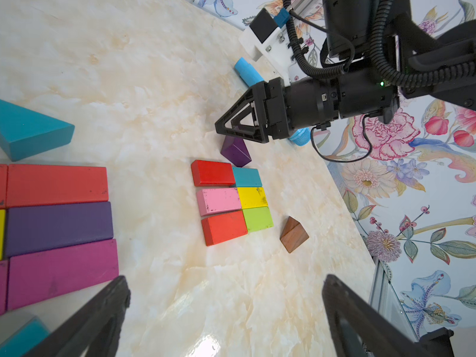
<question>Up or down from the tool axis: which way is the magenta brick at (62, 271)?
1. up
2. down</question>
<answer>2</answer>
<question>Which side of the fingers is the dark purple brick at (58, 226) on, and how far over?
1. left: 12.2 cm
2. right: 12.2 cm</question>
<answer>1</answer>
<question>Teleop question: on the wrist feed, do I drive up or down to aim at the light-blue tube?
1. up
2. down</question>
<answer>1</answer>
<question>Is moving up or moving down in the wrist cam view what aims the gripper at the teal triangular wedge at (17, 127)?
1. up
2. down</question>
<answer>1</answer>
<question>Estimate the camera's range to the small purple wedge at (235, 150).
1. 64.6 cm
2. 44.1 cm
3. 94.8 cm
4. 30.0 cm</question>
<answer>4</answer>
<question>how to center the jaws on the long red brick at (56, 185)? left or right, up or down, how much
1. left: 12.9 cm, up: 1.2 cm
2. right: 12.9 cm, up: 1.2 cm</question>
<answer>1</answer>
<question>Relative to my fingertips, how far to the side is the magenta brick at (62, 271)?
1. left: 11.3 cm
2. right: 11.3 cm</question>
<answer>1</answer>
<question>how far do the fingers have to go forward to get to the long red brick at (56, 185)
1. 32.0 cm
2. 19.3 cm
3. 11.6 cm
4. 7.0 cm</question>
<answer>4</answer>
